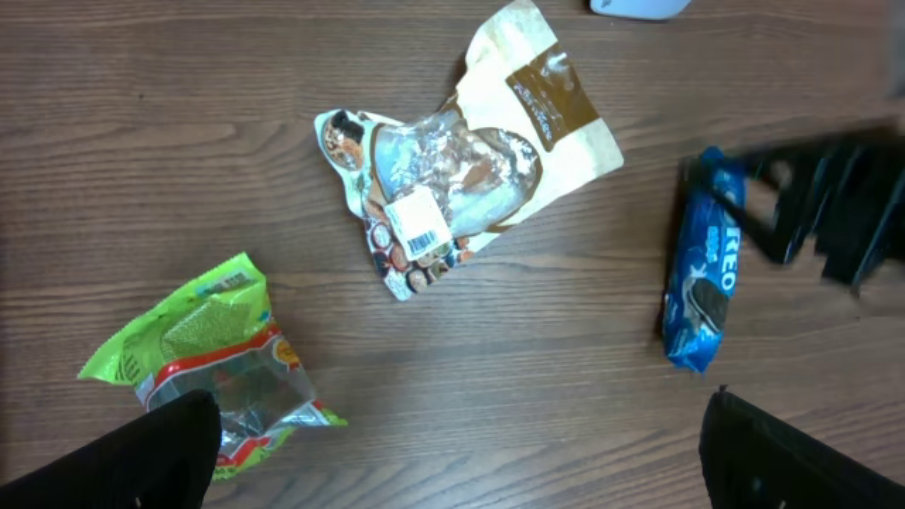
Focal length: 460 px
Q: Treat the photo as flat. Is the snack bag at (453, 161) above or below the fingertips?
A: Above.
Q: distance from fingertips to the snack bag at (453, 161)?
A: ~26.9 cm.
